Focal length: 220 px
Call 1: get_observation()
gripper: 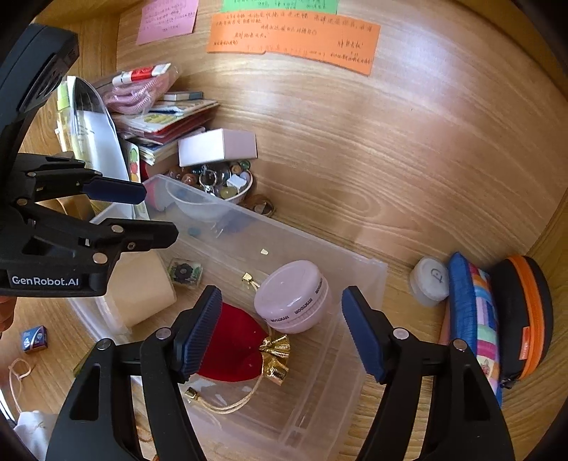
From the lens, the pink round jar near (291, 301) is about 154 mm away.
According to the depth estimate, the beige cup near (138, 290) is 139 mm from the camera.
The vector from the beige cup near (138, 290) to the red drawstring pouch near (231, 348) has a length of 84 mm.
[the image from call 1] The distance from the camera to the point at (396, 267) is 272 mm.
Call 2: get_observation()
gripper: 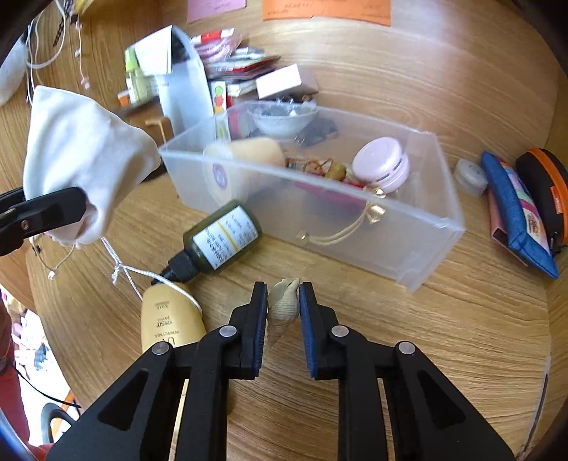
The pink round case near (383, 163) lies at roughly 183 mm from the camera.
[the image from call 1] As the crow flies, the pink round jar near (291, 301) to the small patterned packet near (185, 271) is 116 mm.
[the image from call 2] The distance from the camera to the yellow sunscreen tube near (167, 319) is 121 mm.
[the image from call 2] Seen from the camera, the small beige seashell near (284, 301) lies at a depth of 110 mm.
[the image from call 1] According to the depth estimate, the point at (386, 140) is 202 mm from the camera.
